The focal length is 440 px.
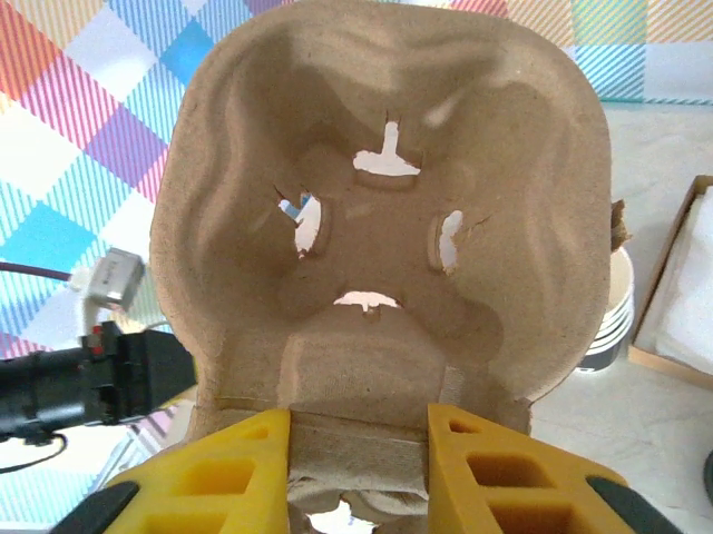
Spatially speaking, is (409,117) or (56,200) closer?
(409,117)

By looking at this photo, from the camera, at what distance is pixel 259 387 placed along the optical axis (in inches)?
3.72

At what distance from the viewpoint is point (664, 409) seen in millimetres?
430

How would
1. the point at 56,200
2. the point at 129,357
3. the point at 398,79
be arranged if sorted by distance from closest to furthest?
the point at 398,79, the point at 129,357, the point at 56,200

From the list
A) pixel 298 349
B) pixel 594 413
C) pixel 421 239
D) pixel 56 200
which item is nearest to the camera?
pixel 298 349

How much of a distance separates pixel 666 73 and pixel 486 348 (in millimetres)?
673

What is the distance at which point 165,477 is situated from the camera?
64 mm

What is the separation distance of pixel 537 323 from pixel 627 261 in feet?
0.983

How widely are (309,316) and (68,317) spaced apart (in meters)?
0.668

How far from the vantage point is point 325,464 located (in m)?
0.087

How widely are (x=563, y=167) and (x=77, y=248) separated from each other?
2.256ft

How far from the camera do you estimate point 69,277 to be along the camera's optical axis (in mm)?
622

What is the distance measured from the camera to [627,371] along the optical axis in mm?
460

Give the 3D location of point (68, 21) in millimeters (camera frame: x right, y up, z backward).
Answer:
(-357, 312, -547)

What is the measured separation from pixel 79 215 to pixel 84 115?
0.451 ft

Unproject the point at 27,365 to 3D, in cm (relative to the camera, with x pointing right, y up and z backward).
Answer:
(-22.3, -6.7, -29.8)

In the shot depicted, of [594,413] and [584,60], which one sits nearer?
[594,413]

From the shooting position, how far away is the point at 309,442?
0.286 feet

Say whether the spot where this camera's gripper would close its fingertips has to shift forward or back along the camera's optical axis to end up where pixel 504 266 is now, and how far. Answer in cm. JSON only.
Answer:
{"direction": "forward", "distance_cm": 2.0}

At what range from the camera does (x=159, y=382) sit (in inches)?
12.46

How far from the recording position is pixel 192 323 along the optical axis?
0.095m

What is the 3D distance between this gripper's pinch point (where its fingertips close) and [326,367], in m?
0.016

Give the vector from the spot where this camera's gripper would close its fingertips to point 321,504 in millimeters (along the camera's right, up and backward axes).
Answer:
(-8, -17, -3)

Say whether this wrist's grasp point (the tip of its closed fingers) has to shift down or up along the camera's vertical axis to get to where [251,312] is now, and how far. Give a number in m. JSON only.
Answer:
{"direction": "up", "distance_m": 0.024}

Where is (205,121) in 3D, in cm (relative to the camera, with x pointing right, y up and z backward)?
(-3.5, 3.5, -10.3)
